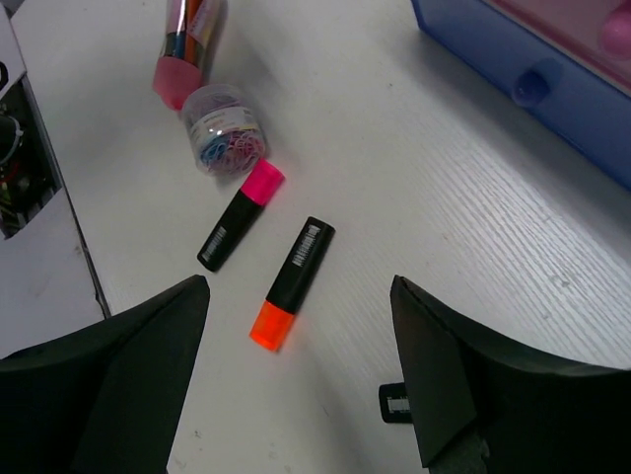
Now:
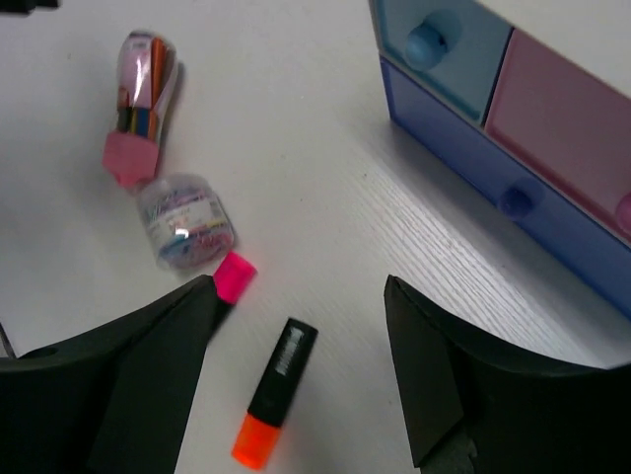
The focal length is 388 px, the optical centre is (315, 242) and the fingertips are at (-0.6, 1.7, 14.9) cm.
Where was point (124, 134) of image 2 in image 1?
[171, 57]
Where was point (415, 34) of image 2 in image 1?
out of view
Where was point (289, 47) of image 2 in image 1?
out of view
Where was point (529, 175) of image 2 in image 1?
[545, 48]
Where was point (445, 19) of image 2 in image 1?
out of view
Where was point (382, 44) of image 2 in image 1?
out of view
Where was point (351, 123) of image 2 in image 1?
[380, 36]
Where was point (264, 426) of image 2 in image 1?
[280, 312]
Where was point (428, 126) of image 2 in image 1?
[447, 21]
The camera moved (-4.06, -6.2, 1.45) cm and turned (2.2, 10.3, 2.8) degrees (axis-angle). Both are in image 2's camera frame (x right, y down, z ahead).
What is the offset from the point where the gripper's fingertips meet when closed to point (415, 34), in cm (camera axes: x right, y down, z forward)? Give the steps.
Same point in image 1: out of view, so can't triangulate
Depth by eye ≈ 17.0 cm
Right of the camera = (x - centre x) * depth / focal length = (415 - 315) * 17.0 / 388 = 4.4 cm
Down from the camera = (y - centre y) * depth / focal length = (34 - 242) * 17.0 / 388 = -9.1 cm
From the fingertips = (right, down, depth) - fingertips = (4.4, -9.1, 17.0) - (-0.6, 1.7, 14.9) = (5.0, -10.8, 2.1) cm
Between the fingers? no
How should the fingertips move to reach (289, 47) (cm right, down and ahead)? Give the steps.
Same point in image 1: out of view, so can't triangulate
Depth by eye ≈ 33.7 cm
Right of the camera ≈ -2.3 cm
Down from the camera ≈ -17.1 cm
From the fingertips = (right, down, depth) - fingertips = (-2.3, -17.1, 33.7) - (-0.6, 1.7, 14.9) = (-1.7, -18.8, 18.8) cm
Between the fingers? no
